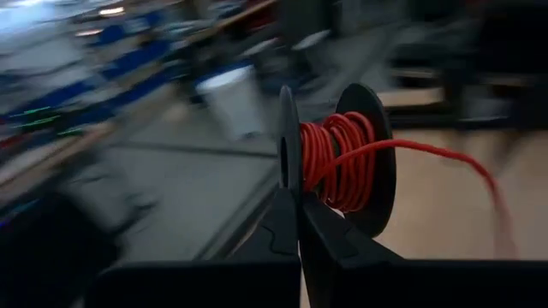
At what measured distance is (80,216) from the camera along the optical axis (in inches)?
66.17

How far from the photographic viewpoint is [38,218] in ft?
4.970

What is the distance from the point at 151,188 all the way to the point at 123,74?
7.942 feet

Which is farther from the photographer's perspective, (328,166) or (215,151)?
(215,151)

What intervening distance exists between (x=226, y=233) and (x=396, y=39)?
3.091 m

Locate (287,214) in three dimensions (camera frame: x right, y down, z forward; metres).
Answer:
(0.003, 0.017, 0.082)

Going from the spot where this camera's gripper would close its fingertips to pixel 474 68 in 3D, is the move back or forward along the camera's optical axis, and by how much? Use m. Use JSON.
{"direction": "forward", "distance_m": 0.118}

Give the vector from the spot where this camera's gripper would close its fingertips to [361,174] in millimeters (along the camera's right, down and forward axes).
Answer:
(25, -11, 3)

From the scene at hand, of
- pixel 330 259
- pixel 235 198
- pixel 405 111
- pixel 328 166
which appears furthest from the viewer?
pixel 235 198

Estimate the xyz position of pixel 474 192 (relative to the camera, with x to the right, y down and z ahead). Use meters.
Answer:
(0.288, 0.052, 0.398)

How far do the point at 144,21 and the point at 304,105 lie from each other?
119.30 inches

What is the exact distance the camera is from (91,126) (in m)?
2.166

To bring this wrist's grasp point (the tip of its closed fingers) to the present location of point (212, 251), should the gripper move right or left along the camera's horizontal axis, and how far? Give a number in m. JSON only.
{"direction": "left", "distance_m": 0.381}

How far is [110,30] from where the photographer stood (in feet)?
12.869

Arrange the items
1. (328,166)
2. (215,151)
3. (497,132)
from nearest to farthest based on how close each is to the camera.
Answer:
(328,166)
(497,132)
(215,151)

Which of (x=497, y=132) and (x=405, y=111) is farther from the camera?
(x=405, y=111)

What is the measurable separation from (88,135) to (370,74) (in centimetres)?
254.8

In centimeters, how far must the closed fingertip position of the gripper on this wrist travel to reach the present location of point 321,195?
1.3

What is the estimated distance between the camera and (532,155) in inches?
16.28

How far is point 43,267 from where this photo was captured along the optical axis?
1524mm

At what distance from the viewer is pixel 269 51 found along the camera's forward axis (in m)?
2.292

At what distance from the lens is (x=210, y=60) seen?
353.0 cm

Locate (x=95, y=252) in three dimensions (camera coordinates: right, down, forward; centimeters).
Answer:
(-114.5, 61.3, 174.3)

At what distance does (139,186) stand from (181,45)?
182.5 centimetres

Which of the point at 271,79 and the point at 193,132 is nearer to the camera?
the point at 271,79

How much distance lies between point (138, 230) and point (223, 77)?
1474mm

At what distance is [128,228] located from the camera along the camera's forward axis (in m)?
2.179
